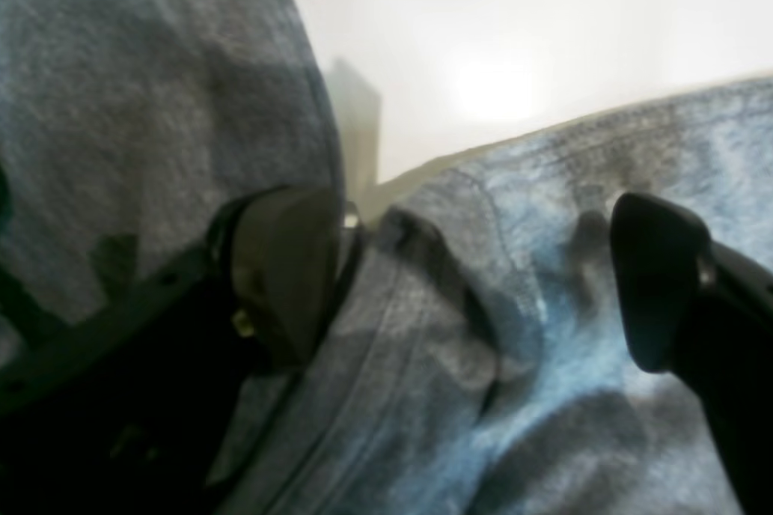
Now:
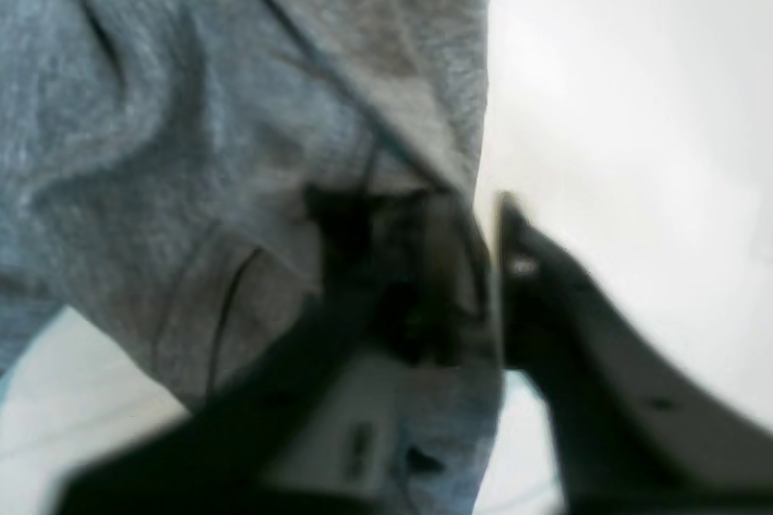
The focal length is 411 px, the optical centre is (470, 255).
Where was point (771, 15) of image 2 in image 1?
out of view
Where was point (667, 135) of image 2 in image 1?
out of view
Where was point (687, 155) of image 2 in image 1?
out of view
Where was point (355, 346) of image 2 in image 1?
on the gripper
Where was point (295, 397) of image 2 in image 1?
on the gripper
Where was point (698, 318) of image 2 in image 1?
out of view
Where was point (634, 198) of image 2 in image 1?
out of view
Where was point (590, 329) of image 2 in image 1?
on the gripper
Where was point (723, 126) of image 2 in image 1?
out of view
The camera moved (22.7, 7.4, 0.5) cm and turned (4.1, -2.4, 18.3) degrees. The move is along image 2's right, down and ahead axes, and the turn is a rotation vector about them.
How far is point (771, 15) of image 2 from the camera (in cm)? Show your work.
Match in image 1: out of view, so can't triangulate
Estimated depth ≈ 16.2 cm
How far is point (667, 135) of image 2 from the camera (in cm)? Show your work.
Match in image 1: out of view, so can't triangulate
Estimated depth ≈ 16.6 cm
